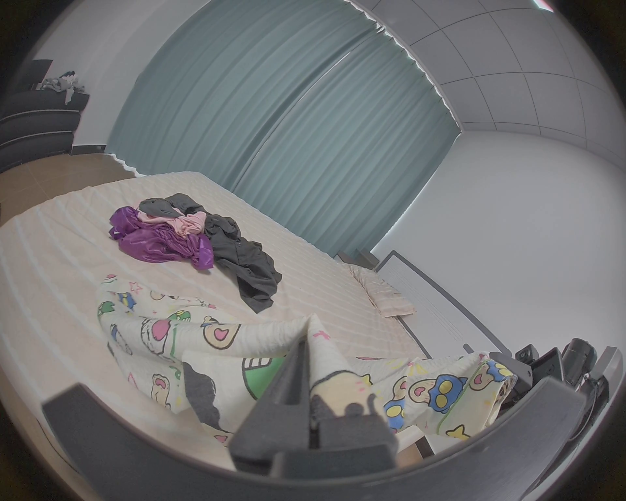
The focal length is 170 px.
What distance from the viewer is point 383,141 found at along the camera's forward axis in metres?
1.513

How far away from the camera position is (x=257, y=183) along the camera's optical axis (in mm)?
1480

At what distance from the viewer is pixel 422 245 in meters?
1.518

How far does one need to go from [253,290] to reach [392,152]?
1930 millimetres

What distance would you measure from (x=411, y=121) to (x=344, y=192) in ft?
3.887

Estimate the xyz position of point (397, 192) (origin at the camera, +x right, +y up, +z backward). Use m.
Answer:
(1.009, 0.682, -1.819)

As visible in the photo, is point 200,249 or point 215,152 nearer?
point 200,249

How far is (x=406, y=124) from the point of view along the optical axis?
1458mm

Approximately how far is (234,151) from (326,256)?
1277 mm

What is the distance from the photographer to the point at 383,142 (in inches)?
59.79

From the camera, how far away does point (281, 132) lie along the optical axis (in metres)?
1.317

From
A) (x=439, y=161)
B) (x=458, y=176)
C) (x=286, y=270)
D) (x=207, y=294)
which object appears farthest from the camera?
(x=439, y=161)

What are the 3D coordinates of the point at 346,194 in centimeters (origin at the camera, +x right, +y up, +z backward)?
(35.6, 58.4, -171.0)

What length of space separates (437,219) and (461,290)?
804mm

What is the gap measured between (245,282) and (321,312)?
13.23 inches

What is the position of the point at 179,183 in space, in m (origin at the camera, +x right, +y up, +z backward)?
(-0.709, 0.356, -0.722)

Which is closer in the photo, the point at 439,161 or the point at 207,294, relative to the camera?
the point at 207,294

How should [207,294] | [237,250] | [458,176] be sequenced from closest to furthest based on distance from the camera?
[207,294] < [237,250] < [458,176]

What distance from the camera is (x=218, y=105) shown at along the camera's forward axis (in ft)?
3.558

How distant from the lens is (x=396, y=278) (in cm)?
156.2

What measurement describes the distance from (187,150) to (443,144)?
2.923m

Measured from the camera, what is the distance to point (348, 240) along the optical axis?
1.979 meters

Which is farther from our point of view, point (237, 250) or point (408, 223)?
point (408, 223)
